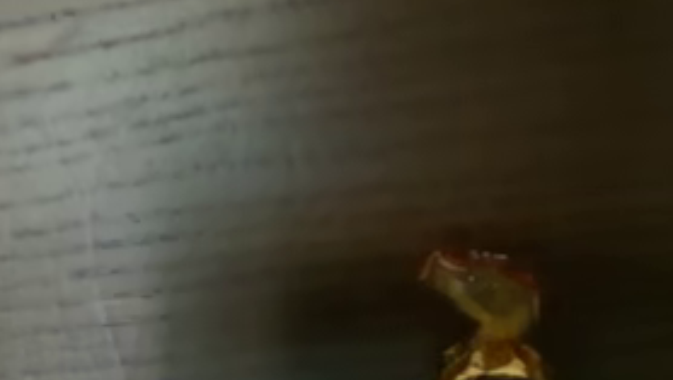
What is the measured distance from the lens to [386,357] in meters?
0.13

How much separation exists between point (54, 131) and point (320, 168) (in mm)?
41

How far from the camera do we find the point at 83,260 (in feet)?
0.42

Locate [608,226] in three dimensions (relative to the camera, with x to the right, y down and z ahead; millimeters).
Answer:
(44, 6, 125)

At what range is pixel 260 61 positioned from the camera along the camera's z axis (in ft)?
0.40

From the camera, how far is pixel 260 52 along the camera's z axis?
0.12 metres

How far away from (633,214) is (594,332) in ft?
0.07

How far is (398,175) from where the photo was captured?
0.12m

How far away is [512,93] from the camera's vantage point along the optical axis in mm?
121

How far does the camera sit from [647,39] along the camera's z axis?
0.392ft

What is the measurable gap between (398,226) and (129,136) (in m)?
0.04

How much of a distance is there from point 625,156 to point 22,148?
0.306 feet

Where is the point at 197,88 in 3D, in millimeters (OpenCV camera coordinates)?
(-21, -16, 122)

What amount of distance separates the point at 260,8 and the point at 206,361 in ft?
0.18

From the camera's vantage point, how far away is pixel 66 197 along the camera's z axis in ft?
0.41

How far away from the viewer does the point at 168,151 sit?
0.406 ft

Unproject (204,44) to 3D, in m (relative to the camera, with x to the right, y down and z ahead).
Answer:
(-0.020, -0.022, 0.121)
